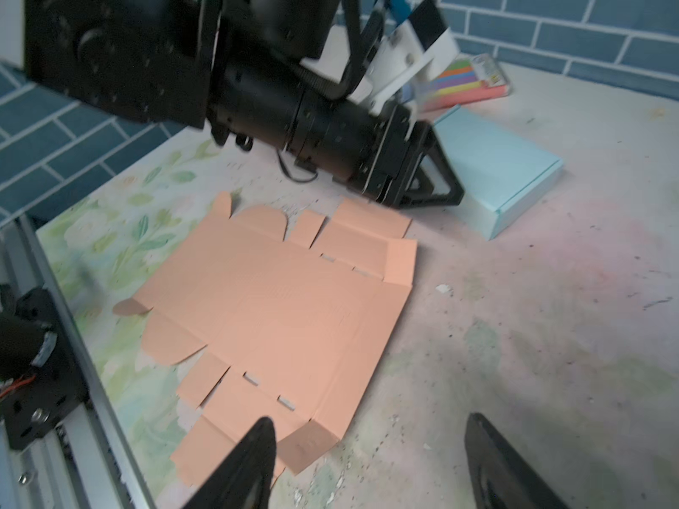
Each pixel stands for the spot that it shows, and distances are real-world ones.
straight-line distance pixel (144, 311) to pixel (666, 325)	542 millimeters.
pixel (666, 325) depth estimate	223 millimeters.
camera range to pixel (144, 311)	371 millimeters.
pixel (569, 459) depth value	195 millimeters.
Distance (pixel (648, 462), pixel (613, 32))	512 millimeters.
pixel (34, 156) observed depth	528 millimeters.
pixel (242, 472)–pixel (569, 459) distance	251 millimeters.
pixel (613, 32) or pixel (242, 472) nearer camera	Pixel (242, 472).
